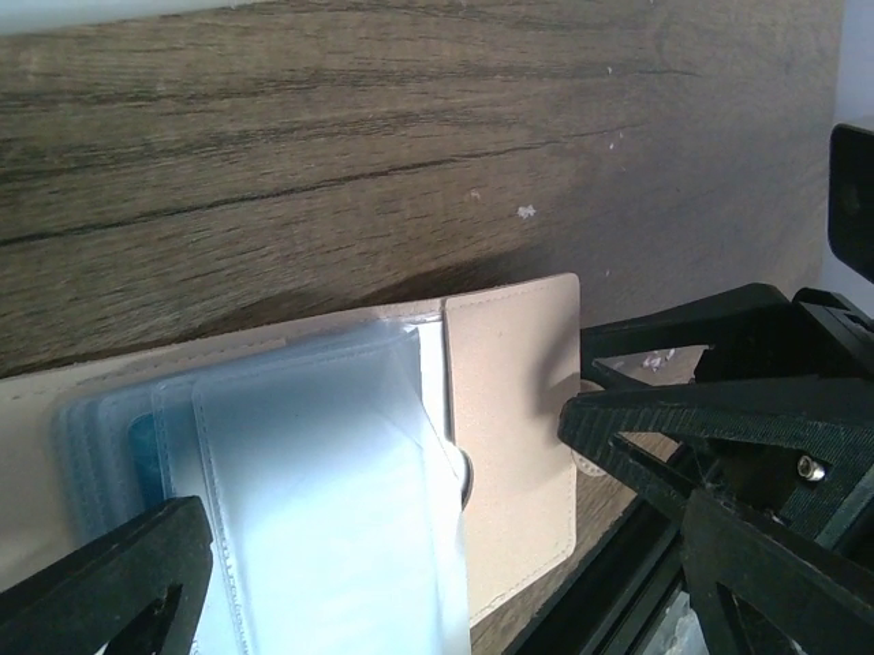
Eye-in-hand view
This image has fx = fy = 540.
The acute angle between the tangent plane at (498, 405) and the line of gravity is 83 deg.
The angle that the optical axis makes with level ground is 45 deg.
